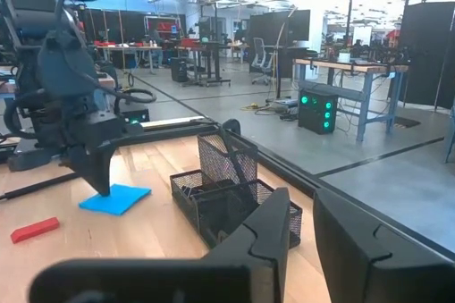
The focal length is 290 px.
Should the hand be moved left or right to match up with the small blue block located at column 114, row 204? Left
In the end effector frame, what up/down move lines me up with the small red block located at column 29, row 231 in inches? 6.4 inches down
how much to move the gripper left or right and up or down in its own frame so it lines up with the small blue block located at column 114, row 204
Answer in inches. 10.0 inches left, then 6.6 inches down
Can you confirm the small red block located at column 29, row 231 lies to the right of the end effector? Nope
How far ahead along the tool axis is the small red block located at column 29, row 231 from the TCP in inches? Approx. 8.6 inches
